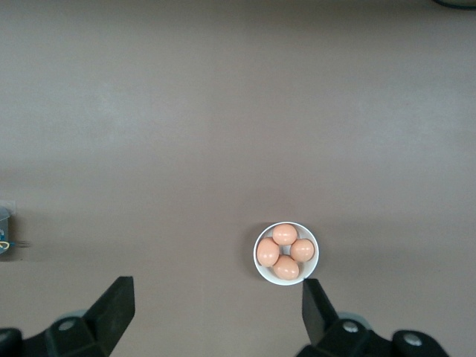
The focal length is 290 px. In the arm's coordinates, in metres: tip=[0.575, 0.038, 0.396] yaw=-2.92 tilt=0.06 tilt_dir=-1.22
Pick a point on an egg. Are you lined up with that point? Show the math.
Egg: at (286, 269)
Going straight down, the gripper lands at: (234, 199)
Error right in the image ≈ 0.094 m
Error up in the image ≈ -0.124 m
Image right, in the arm's axes = (cos(yaw), sin(yaw)) = (cos(-2.92), sin(-2.92)) = (-0.976, -0.220)
Image up, in the arm's axes = (-sin(yaw), cos(yaw)) = (0.220, -0.976)
Move = error right · image right + error up · image up = 0.094 · (-0.976, -0.220) + (-0.124) · (0.220, -0.976) = (-0.119, 0.100) m
New position = tip + move = (0.575, 0.038) + (-0.119, 0.100) = (0.456, 0.138) m
Length of the move = √((-0.119)² + 0.100²) = 0.155 m
Lined up (within 0.02 m)? 0.155 ≥ 0.02, so no
